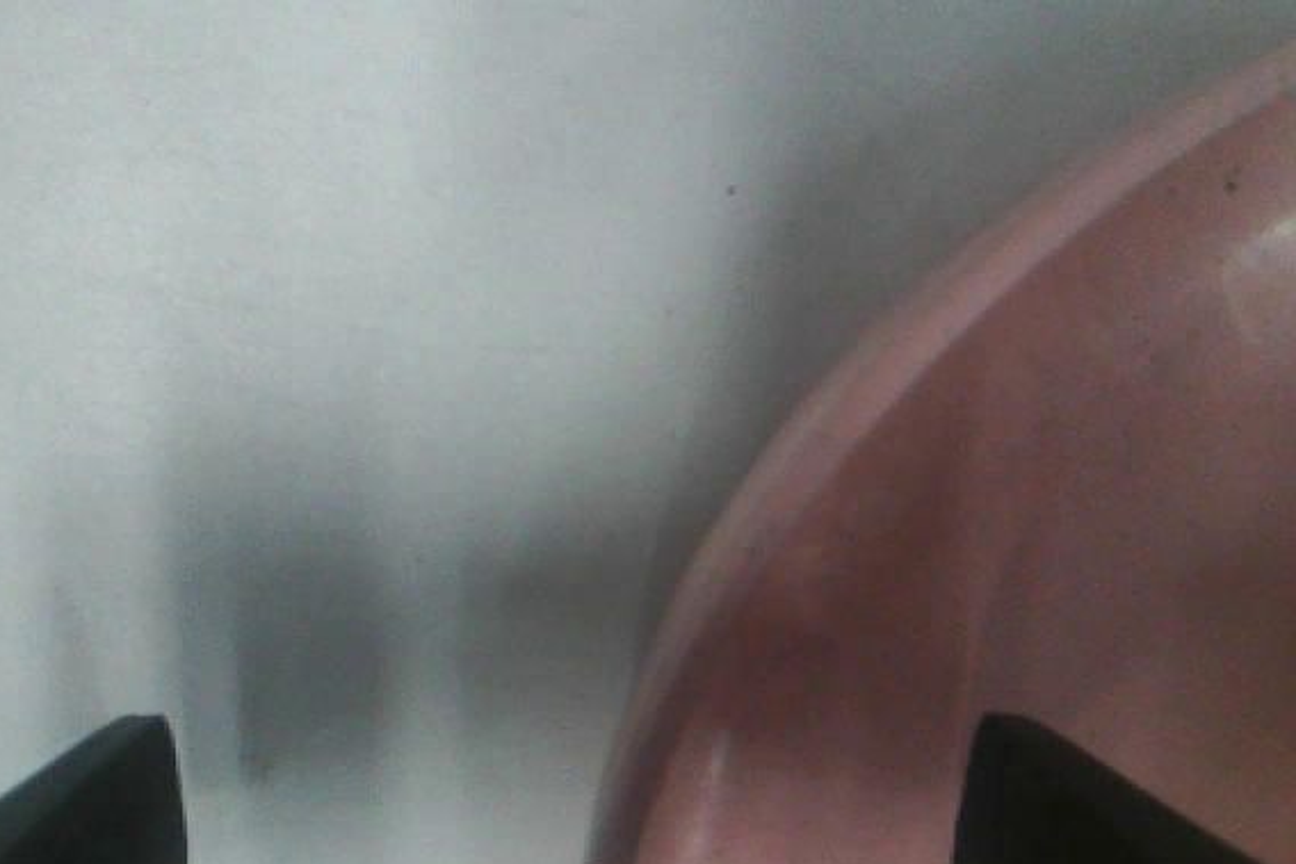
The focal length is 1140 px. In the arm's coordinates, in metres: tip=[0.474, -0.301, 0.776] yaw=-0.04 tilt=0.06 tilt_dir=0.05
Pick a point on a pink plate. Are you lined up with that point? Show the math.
Pink plate: pixel (749, 596)
Spot straight below the gripper: (557, 725)
Gap right in the image ≈ 0.020 m
Gap up in the image ≈ 0.019 m
Image right, in the arm's axes = (cos(yaw), sin(yaw)) = (cos(-0.04), sin(-0.04)) = (0.999, -0.040)
Image up, in the arm's axes = (-sin(yaw), cos(yaw)) = (0.040, 0.999)
Move = gap right · image right + gap up · image up = 0.020 · (0.999, -0.040) + 0.019 · (0.040, 0.999) = (0.021, 0.018) m
Goal = tip + move = (0.474, -0.301) + (0.021, 0.018) = (0.495, -0.283) m
Distance to move = √(0.021² + 0.018²) = 0.028 m
Lined up (within 0.02 m)? 0.028 ≥ 0.02, so no
